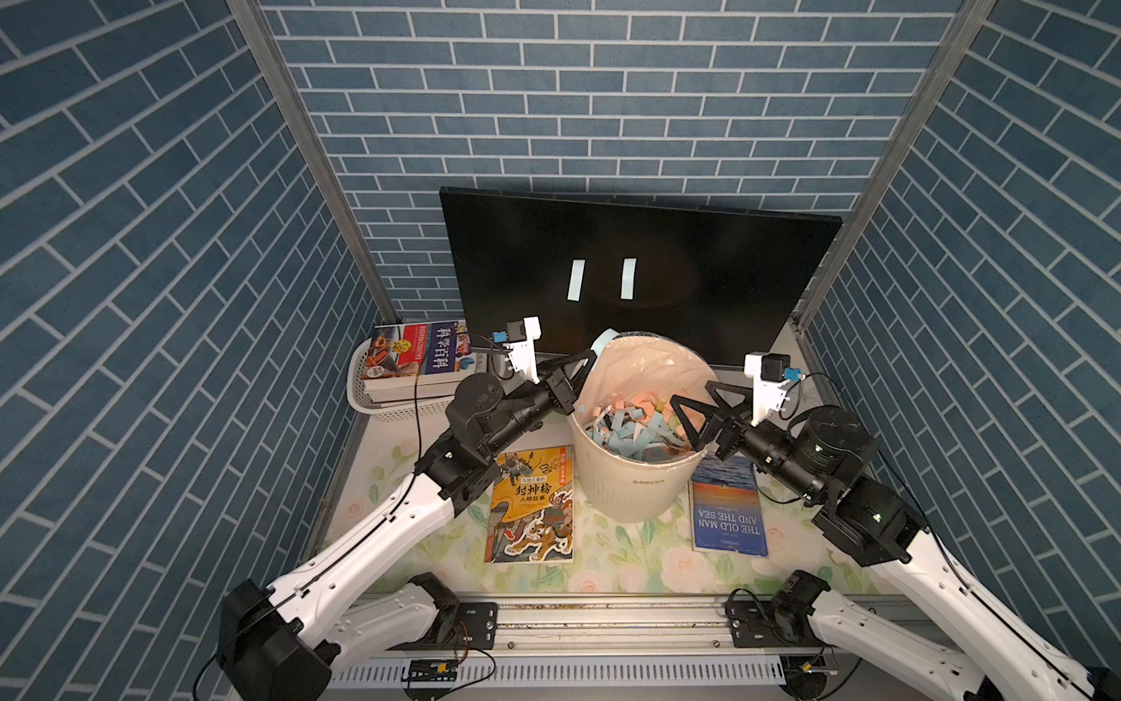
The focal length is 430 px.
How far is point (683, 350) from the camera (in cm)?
77.5
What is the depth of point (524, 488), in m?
0.90
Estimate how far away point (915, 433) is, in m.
0.86
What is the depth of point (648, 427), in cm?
85.6
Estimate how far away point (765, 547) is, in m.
0.83
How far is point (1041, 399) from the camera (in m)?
0.62
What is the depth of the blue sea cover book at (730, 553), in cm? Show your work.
Real size ≈ 15.1 cm
Opposite edges: (692, 549), (768, 557)
Size in pixels = sqrt((768 - 692)^2 + (557 - 549)^2) = 76 px
Depth = focal length * real size / size in pixels = 430 * 15.1 / 76 = 85.4 cm
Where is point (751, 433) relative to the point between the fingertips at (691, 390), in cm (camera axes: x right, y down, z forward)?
5.7, 4.9, -7.9
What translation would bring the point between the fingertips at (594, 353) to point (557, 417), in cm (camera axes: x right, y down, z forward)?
-5.3, 9.0, -3.5
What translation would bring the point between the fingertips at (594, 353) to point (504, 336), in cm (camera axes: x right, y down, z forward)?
-12.2, -2.3, -6.8
